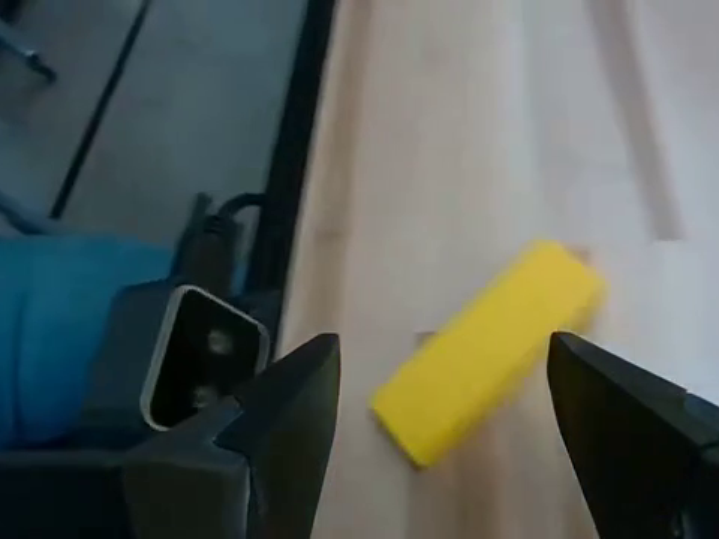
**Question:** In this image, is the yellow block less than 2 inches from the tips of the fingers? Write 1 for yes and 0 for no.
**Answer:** 1

